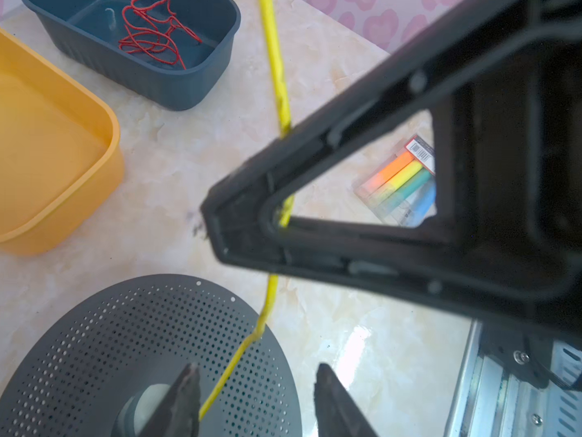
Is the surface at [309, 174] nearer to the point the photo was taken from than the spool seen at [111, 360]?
Yes.
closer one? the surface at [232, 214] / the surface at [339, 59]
The surface at [232, 214].
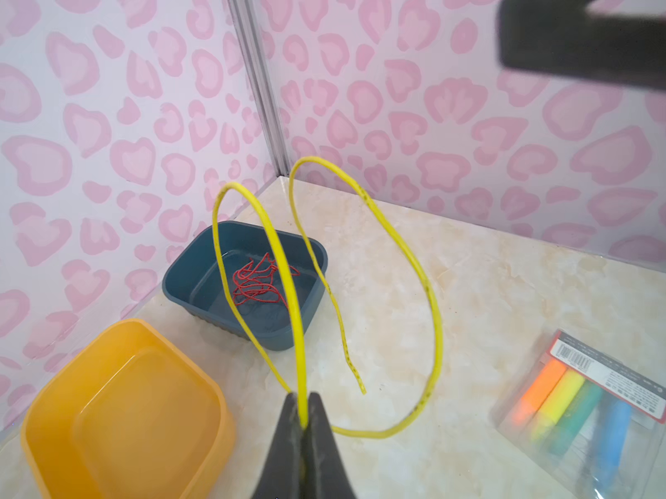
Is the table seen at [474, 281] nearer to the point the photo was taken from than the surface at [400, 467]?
No.
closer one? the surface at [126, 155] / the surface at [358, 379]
The surface at [358, 379].
